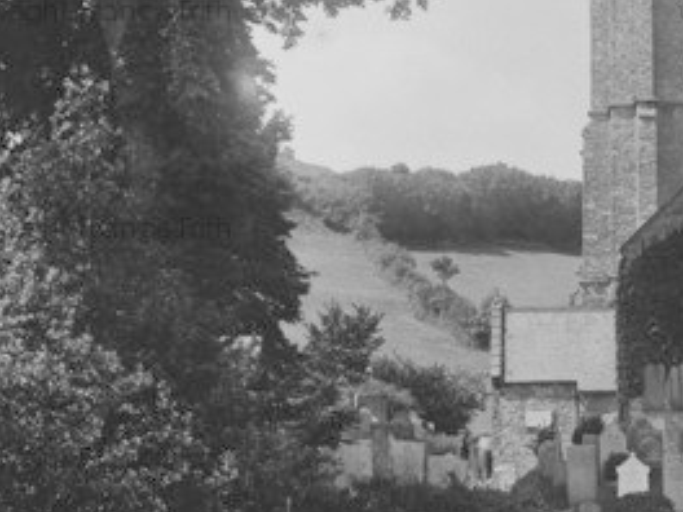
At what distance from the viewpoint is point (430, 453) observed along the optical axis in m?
31.9

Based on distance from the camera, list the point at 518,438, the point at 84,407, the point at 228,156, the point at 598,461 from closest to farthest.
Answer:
the point at 84,407 → the point at 228,156 → the point at 598,461 → the point at 518,438

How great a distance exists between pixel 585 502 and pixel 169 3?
10.3 m

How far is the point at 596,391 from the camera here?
35.2 m

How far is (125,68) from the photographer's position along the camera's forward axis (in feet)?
79.3

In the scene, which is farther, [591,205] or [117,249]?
[591,205]

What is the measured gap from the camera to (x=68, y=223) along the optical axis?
21.8 meters

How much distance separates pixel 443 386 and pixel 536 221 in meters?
32.9

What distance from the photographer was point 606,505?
27945 mm

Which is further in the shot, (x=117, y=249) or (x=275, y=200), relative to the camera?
(x=275, y=200)

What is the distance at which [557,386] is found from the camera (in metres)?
34.6

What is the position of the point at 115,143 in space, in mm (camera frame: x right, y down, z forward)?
(-2982, -1492, 23590)

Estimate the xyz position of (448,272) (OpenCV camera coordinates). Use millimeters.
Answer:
(4141, 651, 67797)

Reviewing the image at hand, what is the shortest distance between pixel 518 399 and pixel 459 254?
4030 centimetres

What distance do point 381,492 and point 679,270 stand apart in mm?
13961

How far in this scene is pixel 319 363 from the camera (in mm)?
36039

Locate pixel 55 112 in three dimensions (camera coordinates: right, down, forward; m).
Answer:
(-3.84, -1.94, 24.10)

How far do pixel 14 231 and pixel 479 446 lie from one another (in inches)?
697

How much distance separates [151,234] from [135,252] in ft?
3.86

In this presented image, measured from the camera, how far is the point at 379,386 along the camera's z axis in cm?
4306

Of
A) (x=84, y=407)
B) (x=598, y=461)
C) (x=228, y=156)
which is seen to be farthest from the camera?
(x=598, y=461)

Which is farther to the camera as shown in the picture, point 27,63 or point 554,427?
point 554,427

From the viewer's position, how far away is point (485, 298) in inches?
2530
